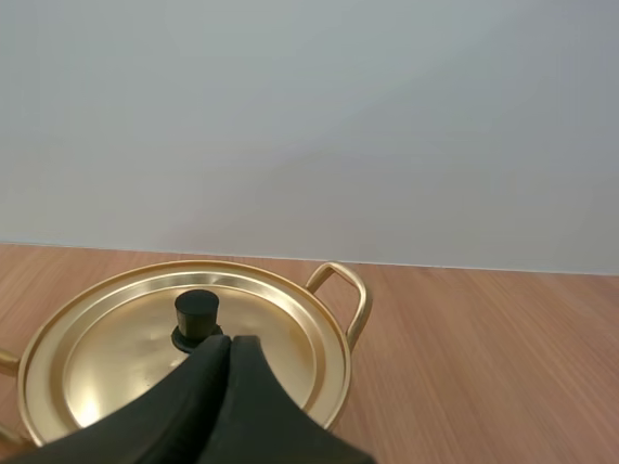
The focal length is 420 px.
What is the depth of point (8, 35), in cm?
33.4
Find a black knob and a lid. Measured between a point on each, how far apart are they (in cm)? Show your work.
Black knob: at (196, 306), depth ≈ 20.6 cm
Lid: at (106, 347), depth ≈ 21.3 cm
Offset in the image plane ≈ 5.2 cm
Depth offset = 21.3 - 20.6 = 0.7 cm
Total distance = √(offset in the image plane² + depth offset²) = √(5.2² + 0.7²) = 5.2 cm
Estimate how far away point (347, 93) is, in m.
0.367
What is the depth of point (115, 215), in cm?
42.1
